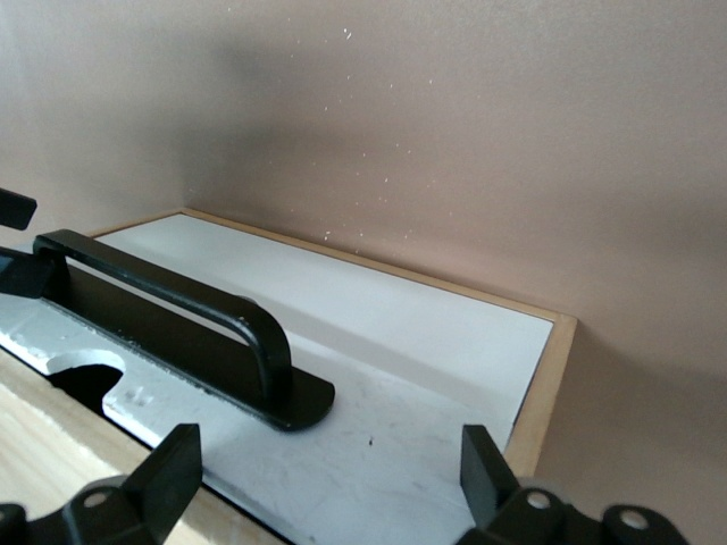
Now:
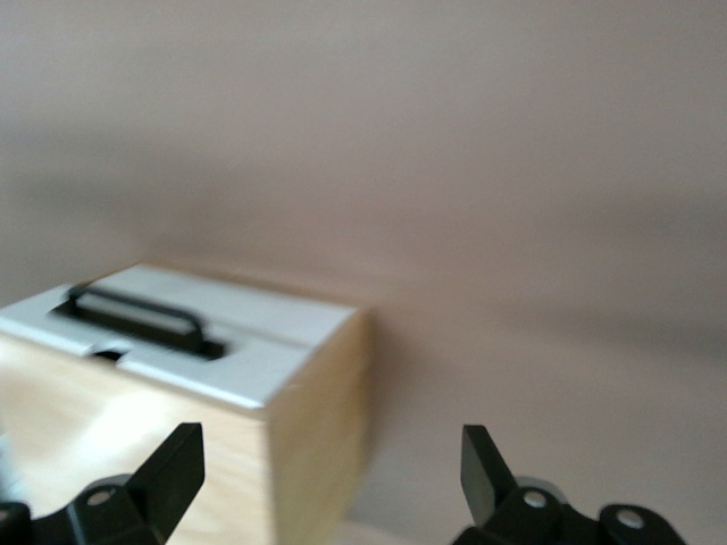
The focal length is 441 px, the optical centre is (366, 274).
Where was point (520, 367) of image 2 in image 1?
out of view
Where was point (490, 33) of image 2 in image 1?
out of view
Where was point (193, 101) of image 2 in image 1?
out of view
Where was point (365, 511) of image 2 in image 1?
out of view
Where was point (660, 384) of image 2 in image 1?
out of view
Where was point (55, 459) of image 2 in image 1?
hidden
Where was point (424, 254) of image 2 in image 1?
out of view
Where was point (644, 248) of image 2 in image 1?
out of view
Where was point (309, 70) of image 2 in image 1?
out of view
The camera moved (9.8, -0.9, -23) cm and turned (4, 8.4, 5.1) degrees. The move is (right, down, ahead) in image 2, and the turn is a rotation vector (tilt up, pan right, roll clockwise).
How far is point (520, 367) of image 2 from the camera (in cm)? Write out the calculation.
Match in image 1: out of view, so can't triangulate
Depth by eye ≈ 45.0 cm
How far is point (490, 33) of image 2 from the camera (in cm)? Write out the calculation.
Match in image 1: out of view, so can't triangulate
Depth by eye ≈ 35.7 cm
